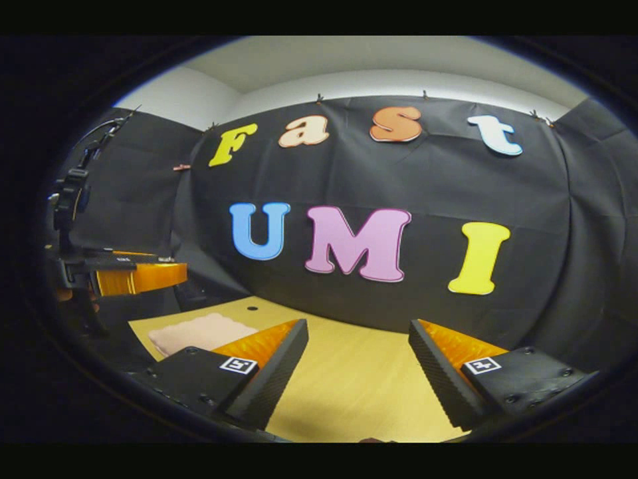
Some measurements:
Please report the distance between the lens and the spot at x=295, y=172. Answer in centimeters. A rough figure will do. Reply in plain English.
Depth: 81 centimetres.
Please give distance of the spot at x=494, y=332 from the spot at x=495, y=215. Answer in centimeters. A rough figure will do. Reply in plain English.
It's about 52 centimetres.
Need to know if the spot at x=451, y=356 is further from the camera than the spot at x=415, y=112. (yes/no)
no
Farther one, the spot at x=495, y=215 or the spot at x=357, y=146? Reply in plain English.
It's the spot at x=357, y=146.
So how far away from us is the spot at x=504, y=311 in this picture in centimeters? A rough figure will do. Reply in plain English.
Somewhere near 44 centimetres.
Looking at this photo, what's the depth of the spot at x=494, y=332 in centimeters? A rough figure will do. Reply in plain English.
46 centimetres, roughly.
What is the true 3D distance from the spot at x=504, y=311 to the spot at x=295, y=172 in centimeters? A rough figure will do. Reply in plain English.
approx 106 centimetres
